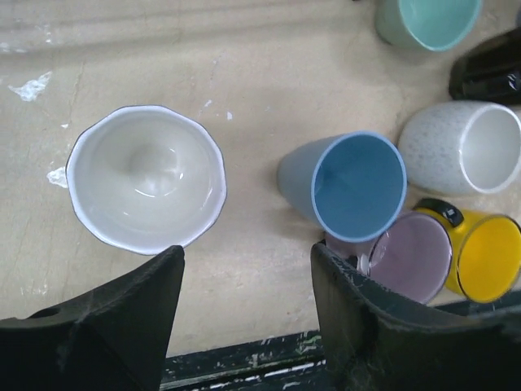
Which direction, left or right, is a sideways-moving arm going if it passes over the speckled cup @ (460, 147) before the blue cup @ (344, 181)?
Left.
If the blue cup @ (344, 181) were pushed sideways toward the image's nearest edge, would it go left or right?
Right.
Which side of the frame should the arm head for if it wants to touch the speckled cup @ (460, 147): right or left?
Right.
